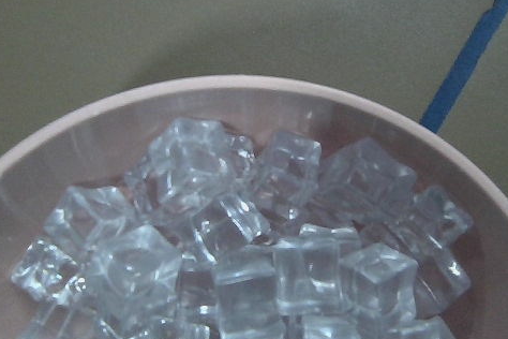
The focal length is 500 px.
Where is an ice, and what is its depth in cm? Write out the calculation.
Position in the image: (46, 271)
Edges: (22, 257), (72, 291)
Apparent size = sqrt((72 - 22)^2 + (291 - 257)^2) = 60 px
Physical size ≈ 2.1 cm
Distance from the camera = focal length * physical size / apparent size = 500 * 2.1 / 60 = 17.5 cm
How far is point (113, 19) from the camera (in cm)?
22.9
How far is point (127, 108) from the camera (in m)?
0.138
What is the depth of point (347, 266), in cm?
17.5
